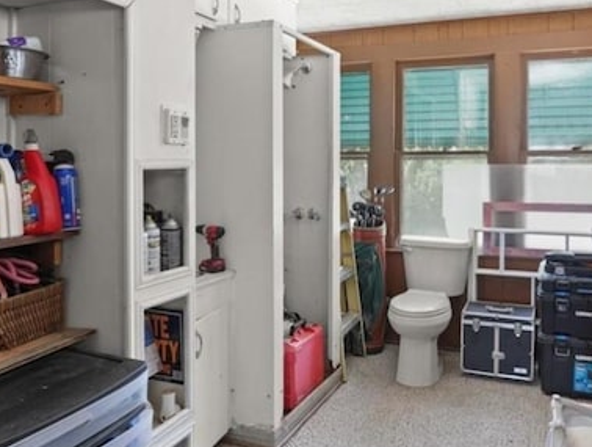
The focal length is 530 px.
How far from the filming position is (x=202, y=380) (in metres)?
2.48

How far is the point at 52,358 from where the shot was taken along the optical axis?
169cm

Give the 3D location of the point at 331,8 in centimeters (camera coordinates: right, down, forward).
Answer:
(25, -151, 359)

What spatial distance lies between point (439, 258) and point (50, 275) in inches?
104

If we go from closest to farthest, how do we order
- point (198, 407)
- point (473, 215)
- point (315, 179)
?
point (198, 407) → point (315, 179) → point (473, 215)

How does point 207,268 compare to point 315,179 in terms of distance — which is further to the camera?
point 315,179

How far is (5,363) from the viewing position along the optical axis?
150 centimetres

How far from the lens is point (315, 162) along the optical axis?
10.4 ft

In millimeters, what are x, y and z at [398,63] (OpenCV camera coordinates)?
(813, -1264, 4021)

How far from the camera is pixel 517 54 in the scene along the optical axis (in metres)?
3.60

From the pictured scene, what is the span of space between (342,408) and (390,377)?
0.53 meters

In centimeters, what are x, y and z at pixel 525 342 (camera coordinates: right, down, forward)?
(144, 74, 324)

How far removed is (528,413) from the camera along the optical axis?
2.89m

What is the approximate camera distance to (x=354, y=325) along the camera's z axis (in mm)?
3688

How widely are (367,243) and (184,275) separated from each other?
207 centimetres

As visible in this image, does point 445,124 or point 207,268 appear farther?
point 445,124

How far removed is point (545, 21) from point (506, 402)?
2571 mm

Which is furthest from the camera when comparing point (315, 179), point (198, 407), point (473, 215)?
point (473, 215)

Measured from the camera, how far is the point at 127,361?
5.39 ft

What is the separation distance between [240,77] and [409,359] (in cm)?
199

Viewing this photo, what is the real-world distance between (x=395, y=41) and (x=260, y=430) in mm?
2883

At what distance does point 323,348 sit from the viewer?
3.25 metres

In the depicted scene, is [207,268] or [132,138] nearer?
[132,138]
